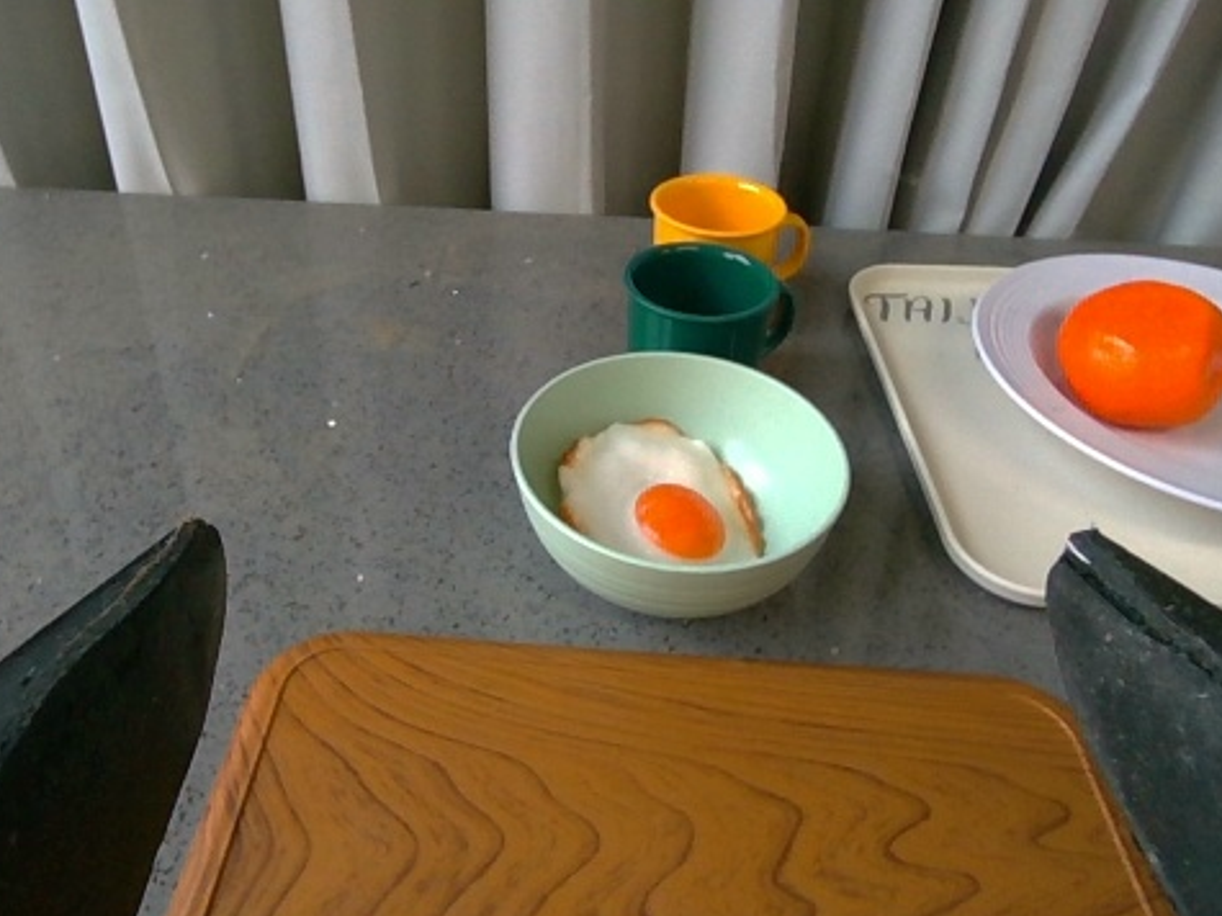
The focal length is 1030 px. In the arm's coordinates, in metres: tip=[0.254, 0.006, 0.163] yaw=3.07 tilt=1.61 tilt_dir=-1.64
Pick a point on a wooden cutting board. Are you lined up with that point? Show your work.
Wooden cutting board: at (665, 801)
Where the gripper would land if lowered straight down: below the image
Gap right in the image ≈ 0.038 m
Gap up in the image ≈ 0.134 m
Image right, in the arm's axes = (cos(yaw), sin(yaw)) = (cos(3.07), sin(3.07)) = (-0.997, 0.072)
Image up, in the arm's axes = (-sin(yaw), cos(yaw)) = (-0.072, -0.997)
Move = gap right · image right + gap up · image up = 0.038 · (-0.997, 0.072) + 0.134 · (-0.072, -0.997) = (-0.048, -0.131) m
New position = tip + move = (0.254, 0.006) + (-0.048, -0.131) = (0.206, -0.125) m
Distance to move = √((-0.048)² + (-0.131)²) = 0.140 m
Lined up (within 0.02 m)? 0.140 ≥ 0.02, so no
